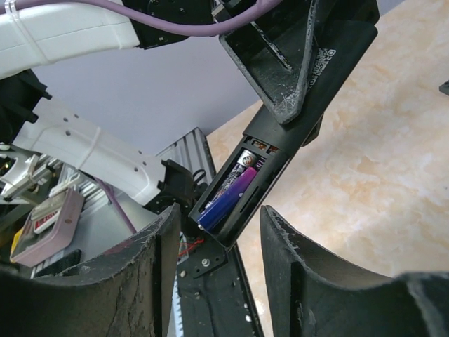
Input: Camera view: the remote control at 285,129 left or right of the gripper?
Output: right
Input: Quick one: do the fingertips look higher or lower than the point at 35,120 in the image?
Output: lower
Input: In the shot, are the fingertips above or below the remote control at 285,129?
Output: below
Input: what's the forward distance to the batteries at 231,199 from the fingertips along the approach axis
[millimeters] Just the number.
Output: 15
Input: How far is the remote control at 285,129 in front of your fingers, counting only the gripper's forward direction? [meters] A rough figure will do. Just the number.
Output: 0.04
